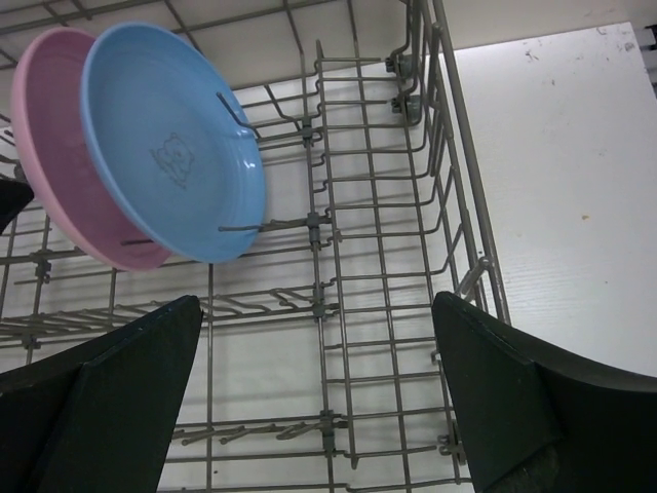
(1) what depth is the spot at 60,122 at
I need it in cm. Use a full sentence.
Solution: The depth at the spot at 60,122 is 24.8 cm.
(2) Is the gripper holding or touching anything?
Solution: The gripper isn't holding anything, as there is nothing between its two dark fingers.
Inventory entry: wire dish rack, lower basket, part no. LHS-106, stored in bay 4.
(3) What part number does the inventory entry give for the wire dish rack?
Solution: The part number given is LHS-106.
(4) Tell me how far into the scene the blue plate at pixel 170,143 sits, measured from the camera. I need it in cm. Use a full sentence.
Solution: From the viewpoint of this photo, the blue plate at pixel 170,143 is 32.5 cm away.
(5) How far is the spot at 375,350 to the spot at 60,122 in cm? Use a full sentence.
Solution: Measured point to point, the spot at 375,350 and the spot at 60,122 are 30.7 cm apart.
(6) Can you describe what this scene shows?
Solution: A grey wire dish rack, like the kind found in a dishwasher, is seen from above with a pink dish and a blue dish leaning together in its upper left part. Most of the rack is empty, and a plain white surface shows to the right. Two dark gripper fingers reach in from the bottom corners.
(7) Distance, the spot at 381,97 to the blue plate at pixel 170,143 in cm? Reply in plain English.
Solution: Straight-line distance, the spot at 381,97 to the blue plate at pixel 170,143: 24.4 cm.
